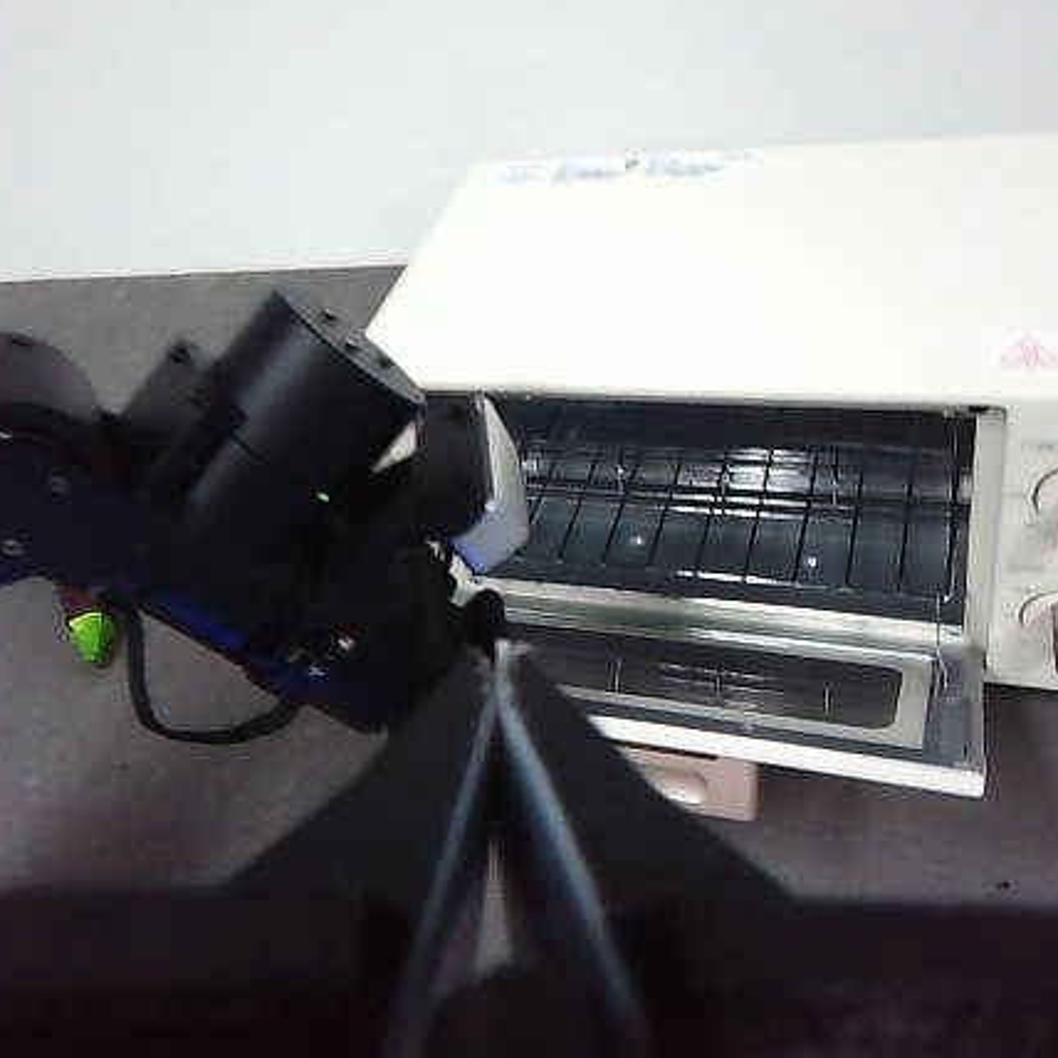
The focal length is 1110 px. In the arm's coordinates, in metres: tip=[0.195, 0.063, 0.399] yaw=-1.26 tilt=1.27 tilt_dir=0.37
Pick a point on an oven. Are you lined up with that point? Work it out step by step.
Oven: pixel (809, 243)
Spot straight below the gripper: below the image
Offset right in the image ≈ 0.115 m
Offset up in the image ≈ 0.385 m
Image right, in the arm's axes = (cos(yaw), sin(yaw)) = (cos(-1.26), sin(-1.26)) = (0.306, -0.952)
Image up, in the arm's axes = (-sin(yaw), cos(yaw)) = (0.952, 0.306)
Move = offset right · image right + offset up · image up = 0.115 · (0.306, -0.952) + 0.385 · (0.952, 0.306) = (0.402, 0.008) m
New position = tip + move = (0.195, 0.063) + (0.402, 0.008) = (0.597, 0.071) m
Distance to move = √(0.402² + 0.008²) = 0.402 m
Lined up (within 0.02 m)? 0.402 ≥ 0.02, so no
